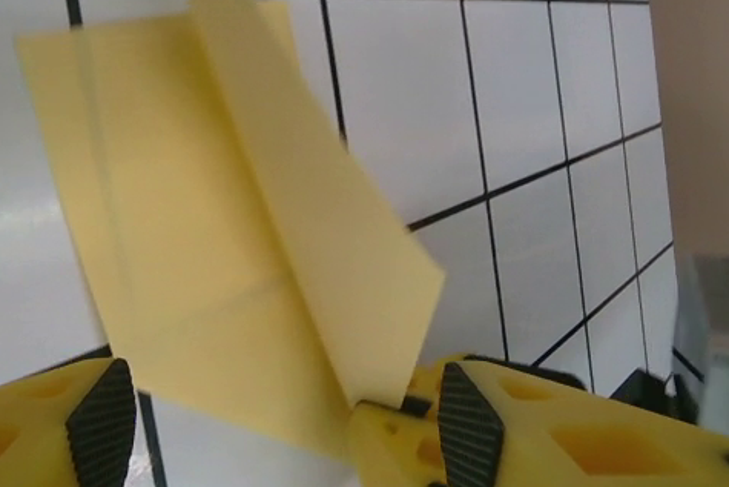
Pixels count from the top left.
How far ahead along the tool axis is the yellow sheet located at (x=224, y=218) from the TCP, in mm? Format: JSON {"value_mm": 98}
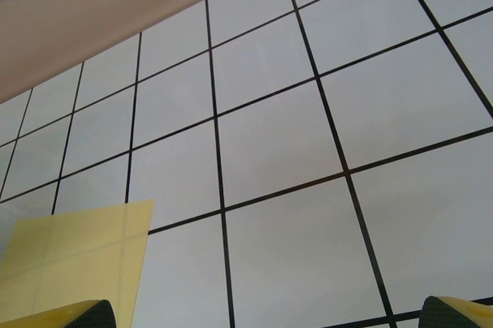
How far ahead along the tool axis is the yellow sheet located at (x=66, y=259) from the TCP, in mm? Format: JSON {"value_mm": 175}
